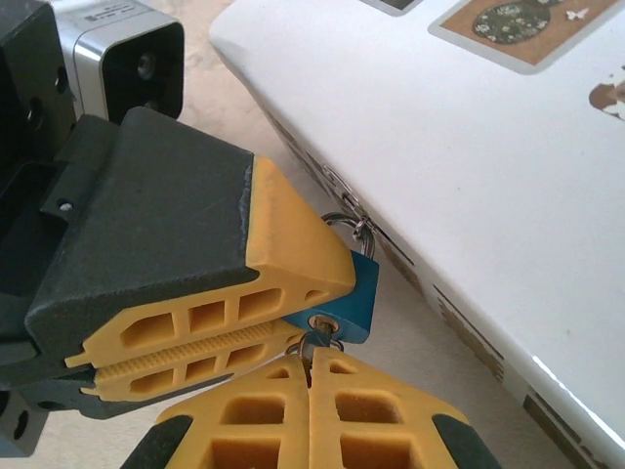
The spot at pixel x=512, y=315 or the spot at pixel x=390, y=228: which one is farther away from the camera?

The spot at pixel x=390, y=228.

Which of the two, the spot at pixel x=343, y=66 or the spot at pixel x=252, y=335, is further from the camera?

The spot at pixel x=343, y=66.

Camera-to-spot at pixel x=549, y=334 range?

0.066m.

